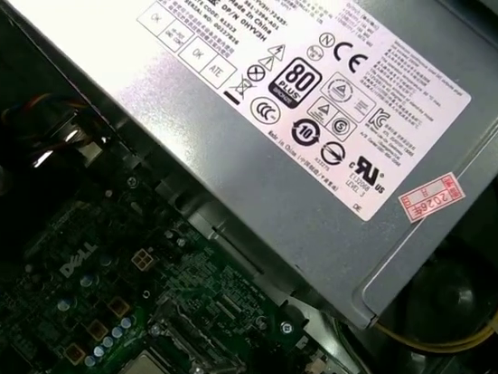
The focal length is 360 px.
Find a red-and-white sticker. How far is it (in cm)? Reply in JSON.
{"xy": [426, 199], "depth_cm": 8.5}
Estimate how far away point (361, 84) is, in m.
0.089
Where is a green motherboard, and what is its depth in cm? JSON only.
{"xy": [118, 299], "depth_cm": 21.3}
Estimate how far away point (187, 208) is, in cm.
23.4
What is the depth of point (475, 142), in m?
0.087
